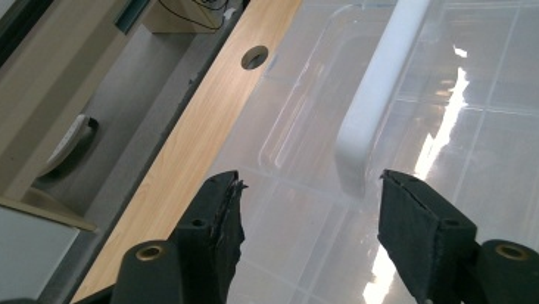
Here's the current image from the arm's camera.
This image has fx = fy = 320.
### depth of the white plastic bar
approximately 11.3 centimetres

